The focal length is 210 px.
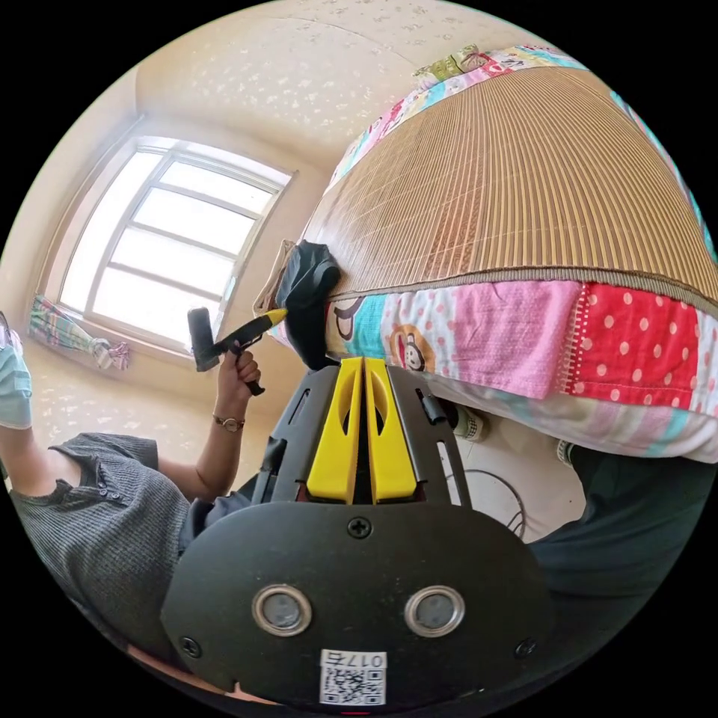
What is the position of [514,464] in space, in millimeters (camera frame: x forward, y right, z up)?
(509, 504, -310)

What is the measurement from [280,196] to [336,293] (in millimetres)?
1620

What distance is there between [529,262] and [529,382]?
0.298 ft

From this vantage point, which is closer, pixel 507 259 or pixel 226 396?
pixel 507 259

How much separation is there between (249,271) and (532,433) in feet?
6.026

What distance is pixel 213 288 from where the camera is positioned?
4.492ft

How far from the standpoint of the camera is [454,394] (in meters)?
0.227

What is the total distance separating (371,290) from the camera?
0.296 meters

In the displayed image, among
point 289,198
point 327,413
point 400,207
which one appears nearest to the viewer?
point 327,413

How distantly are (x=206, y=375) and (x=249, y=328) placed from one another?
55.43 inches

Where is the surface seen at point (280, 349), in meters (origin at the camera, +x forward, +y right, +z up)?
(1.573, -0.604, 0.133)

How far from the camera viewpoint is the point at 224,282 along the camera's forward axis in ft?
4.599

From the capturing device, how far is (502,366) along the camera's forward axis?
13.8cm

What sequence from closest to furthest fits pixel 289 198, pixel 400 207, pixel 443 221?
pixel 443 221 → pixel 400 207 → pixel 289 198

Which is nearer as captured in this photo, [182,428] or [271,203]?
[182,428]

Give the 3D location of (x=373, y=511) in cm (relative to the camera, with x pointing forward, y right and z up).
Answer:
(4.8, 0.4, -3.8)

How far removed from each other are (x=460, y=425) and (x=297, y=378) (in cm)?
136.0

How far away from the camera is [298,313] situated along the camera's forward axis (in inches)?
16.30

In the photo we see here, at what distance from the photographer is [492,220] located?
14.8cm

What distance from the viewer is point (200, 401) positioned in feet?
4.391

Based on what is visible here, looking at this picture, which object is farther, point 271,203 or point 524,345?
point 271,203

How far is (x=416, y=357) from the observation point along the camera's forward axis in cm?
22.2

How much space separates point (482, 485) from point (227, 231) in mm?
2271
